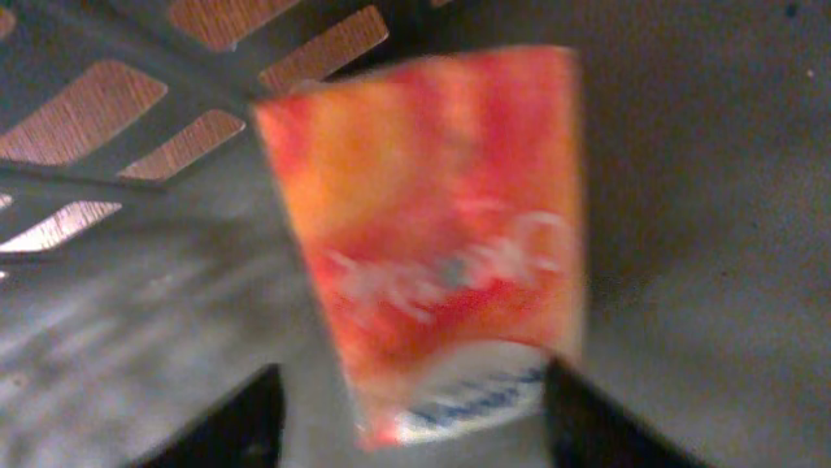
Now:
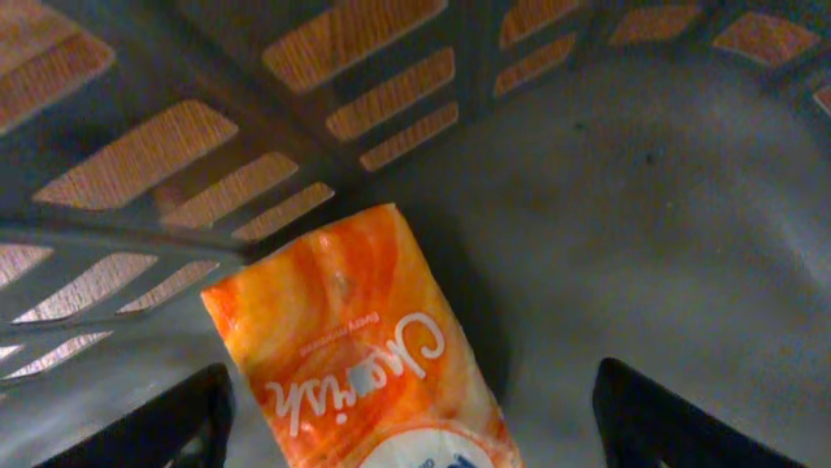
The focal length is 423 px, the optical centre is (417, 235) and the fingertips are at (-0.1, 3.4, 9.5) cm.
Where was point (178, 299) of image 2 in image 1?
[194, 173]
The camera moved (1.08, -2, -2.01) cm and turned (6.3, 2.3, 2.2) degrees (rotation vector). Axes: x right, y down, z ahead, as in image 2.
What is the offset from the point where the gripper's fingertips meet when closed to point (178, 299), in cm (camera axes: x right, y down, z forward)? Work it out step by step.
Same point in image 1: (194, 173)
Lens distortion: small
Without the rotation = (194, 173) rotated by (-6.3, -2.3, -2.2) degrees = (173, 228)
Parallax in y = 228 − 299 = -71 px
Pixels from centre = 228 − 235 = -7 px
Depth = (focal length × move down − pixels from centre × move ahead) / parallax = (423 × (-2) − (-7) × (-2.01)) / (-71) = (-846 − 14.07) / (-71) = -860.07 / (-71) = 12.1 cm
Right of the camera = (x − centre x) × depth / focal length = (178 − 417) × 12.1 / 423 = -6.8 cm
Down from the camera = (y − centre y) × depth / focal length = (299 − 235) × 12.1 / 423 = 1.8 cm
From the fingertips = (right, down, depth) − fingertips = (-6.8, 1.8, 12.1) − (-0.1, 3.4, 9.5) = (-6.7, -1.6, 2.6) cm
Would the fingertips close on that exact spot? no
